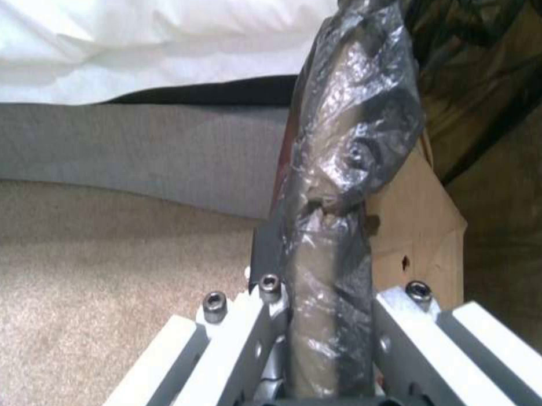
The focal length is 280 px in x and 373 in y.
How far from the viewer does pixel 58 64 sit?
0.298m

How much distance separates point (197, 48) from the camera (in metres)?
0.306

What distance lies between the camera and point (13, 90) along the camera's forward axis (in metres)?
0.324

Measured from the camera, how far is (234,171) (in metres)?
0.490

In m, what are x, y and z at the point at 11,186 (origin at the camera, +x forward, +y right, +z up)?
(0.550, -0.508, 0.024)

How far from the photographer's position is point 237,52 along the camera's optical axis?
31.6 centimetres

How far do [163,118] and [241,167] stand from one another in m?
0.136

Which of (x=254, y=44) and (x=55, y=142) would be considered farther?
(x=55, y=142)

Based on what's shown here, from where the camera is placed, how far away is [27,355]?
0.405 meters

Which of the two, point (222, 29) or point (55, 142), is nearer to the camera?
point (222, 29)

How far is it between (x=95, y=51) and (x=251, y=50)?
16.0 cm

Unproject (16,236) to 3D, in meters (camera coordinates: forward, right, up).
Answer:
(0.498, -0.452, -0.044)

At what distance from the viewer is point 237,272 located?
1.656 ft

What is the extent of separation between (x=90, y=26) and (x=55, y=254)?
0.358 metres

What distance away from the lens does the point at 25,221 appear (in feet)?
1.689

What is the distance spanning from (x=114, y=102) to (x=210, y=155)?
0.153 metres

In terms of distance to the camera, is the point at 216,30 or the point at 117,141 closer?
the point at 216,30

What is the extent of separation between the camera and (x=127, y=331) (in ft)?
1.433

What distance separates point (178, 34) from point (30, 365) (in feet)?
1.341

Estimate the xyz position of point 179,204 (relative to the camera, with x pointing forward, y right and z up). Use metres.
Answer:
(0.572, -0.185, -0.002)

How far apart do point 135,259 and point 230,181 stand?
199mm
